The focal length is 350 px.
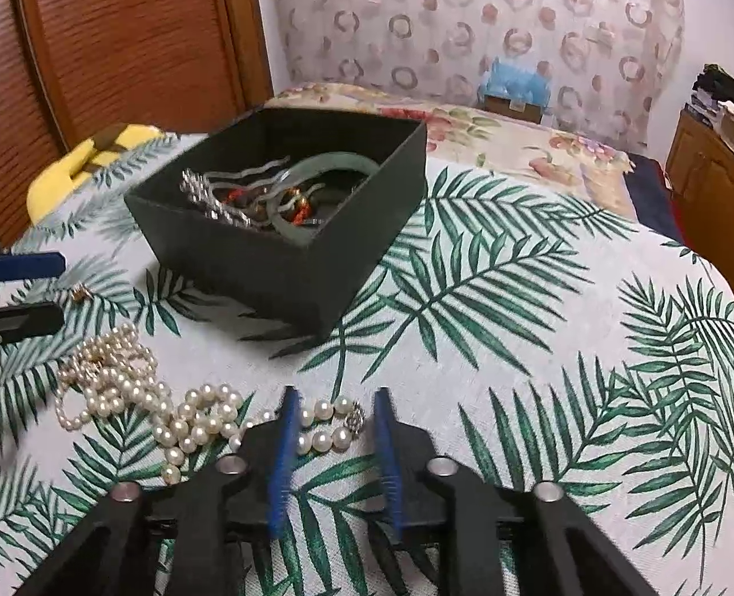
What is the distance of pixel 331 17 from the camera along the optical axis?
5.148 feet

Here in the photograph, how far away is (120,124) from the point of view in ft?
1.86

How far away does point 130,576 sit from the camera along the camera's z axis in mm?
39

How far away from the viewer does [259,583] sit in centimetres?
8.9

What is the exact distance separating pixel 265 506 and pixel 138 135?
0.79 m

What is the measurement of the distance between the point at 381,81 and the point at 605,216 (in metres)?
2.01

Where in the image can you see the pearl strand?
[201,413]

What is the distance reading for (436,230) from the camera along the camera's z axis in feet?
0.68

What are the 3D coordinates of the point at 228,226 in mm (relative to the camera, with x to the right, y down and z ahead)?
(-53, -28, 126)

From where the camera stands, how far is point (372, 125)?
0.20 meters

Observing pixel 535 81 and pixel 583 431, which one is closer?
pixel 583 431

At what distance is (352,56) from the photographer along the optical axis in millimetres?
1734

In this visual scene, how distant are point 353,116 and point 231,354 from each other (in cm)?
15.9

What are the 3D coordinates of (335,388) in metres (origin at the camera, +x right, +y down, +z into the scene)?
(-0.013, 0.038, 0.143)

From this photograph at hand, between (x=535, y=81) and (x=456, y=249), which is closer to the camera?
(x=456, y=249)

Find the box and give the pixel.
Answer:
[281, 224]

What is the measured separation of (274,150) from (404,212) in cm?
11.8

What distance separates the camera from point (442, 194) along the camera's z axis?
234mm
